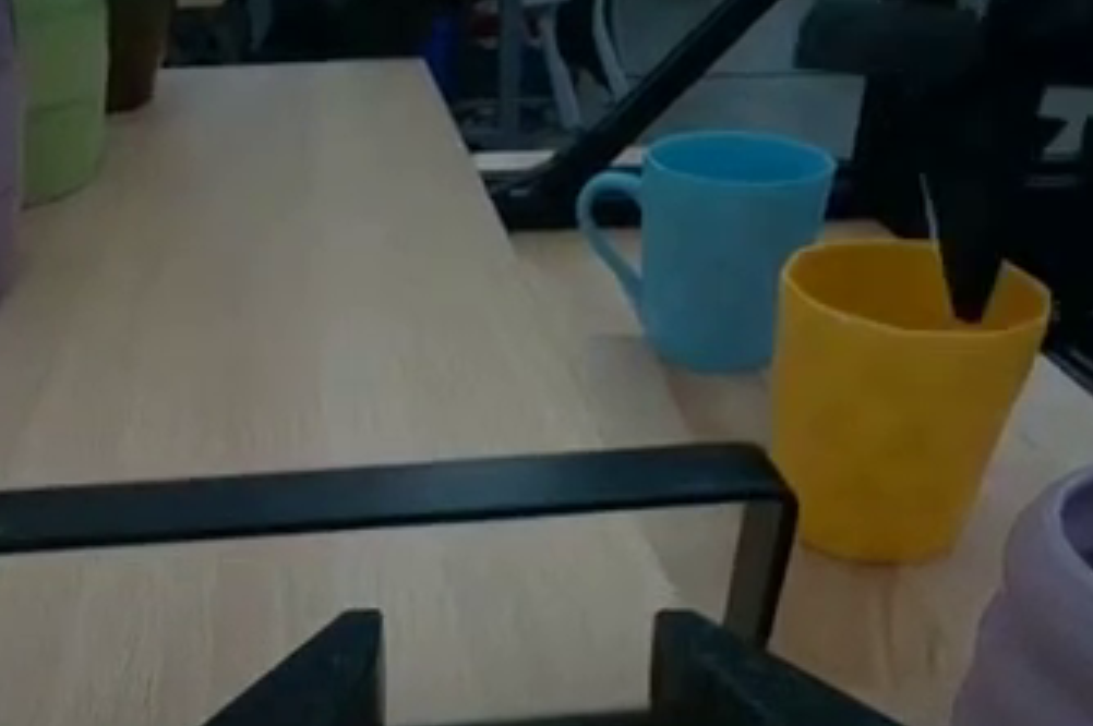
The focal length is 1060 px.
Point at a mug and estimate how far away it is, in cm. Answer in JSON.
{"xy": [718, 201], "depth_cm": 47.6}
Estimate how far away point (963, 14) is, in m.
0.307
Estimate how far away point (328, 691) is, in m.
0.084
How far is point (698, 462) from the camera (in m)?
0.118
